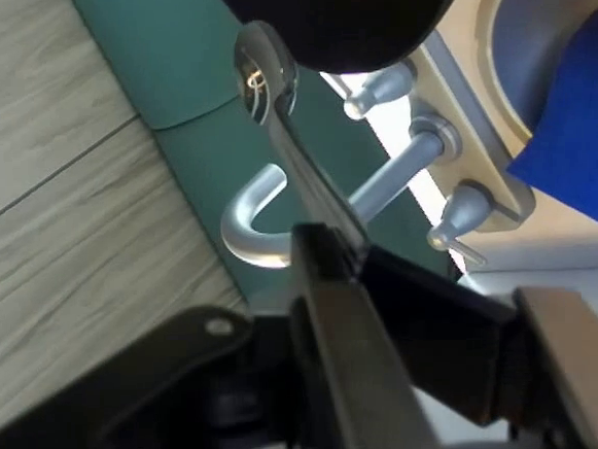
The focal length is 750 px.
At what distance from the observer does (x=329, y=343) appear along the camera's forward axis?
108 mm

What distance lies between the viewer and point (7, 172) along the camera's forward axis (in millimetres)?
1505

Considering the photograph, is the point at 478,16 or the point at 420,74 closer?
the point at 478,16

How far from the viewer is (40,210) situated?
1.557 metres

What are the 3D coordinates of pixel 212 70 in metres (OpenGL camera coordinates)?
(-0.179, 0.319, -1.535)

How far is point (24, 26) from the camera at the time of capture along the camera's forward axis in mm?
1510

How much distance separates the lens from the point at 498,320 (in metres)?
0.128

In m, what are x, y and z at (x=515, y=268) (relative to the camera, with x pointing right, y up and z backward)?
(0.152, -0.030, -0.567)

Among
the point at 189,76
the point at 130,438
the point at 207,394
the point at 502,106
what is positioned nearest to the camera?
the point at 130,438

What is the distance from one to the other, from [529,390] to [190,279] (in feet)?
5.727

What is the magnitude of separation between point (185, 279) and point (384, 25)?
146.4 cm

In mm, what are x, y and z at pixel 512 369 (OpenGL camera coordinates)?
(28, -19, -107)

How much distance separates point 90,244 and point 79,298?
11.9 cm

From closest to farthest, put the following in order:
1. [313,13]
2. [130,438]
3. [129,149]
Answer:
[130,438], [313,13], [129,149]

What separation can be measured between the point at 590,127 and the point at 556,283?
0.131 meters

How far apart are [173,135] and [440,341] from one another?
1.600 metres

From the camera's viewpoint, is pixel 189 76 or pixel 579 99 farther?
pixel 189 76

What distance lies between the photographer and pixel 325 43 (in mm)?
421

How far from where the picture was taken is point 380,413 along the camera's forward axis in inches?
3.66

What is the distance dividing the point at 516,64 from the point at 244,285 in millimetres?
1460

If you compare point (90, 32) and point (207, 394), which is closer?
point (207, 394)

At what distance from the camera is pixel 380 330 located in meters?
0.115

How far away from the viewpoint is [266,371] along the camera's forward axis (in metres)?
0.121
